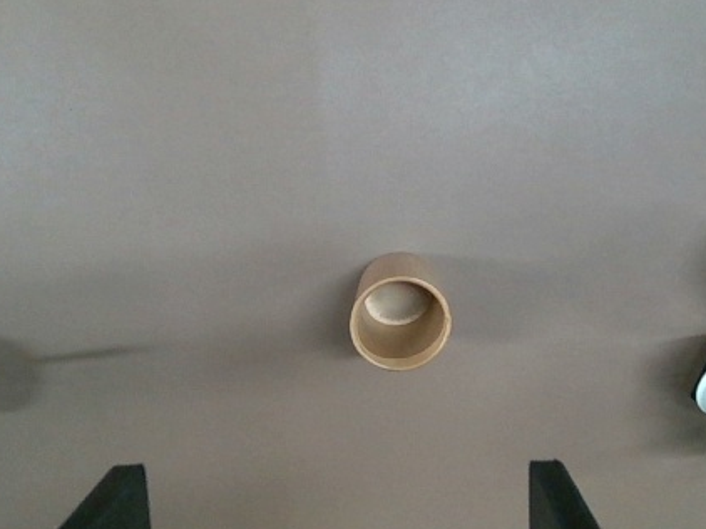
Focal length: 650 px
The range from the camera to the surface at <179, 20> is 24 in.
From the lens, the surface at <194, 206> is about 26 in away.
The camera's distance to the surface at <420, 54> comes out to 24 in.
The surface at <136, 193> is at a depth of 26 in.
Measured in 3D, the distance from the surface at <400, 452> to the surface at <420, 54> is 16 in.
The distance between the lens and the surface at <20, 133> is 26 in.
The vector from the surface at <678, 427> to the surface at <136, 193> has a length of 24 in.
